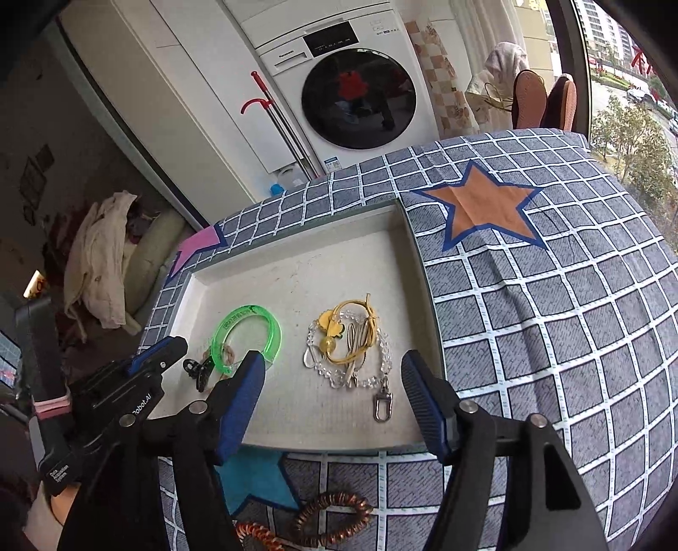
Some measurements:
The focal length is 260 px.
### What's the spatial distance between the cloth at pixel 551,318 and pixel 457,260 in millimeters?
The real-world distance between the cloth at pixel 551,318 and pixel 457,260 is approximately 99 mm.

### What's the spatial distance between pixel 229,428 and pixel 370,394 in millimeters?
The real-world distance between pixel 229,428 and pixel 370,394 is approximately 122 mm.

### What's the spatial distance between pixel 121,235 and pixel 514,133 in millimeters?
The real-world distance between pixel 121,235 and pixel 514,133 is approximately 1347 mm.

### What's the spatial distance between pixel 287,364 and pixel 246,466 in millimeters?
The real-world distance between pixel 287,364 and pixel 246,466 is approximately 100 mm.

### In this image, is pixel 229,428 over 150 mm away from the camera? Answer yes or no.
No

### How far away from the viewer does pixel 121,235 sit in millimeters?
Pixel 121,235 sits 861 mm from the camera.

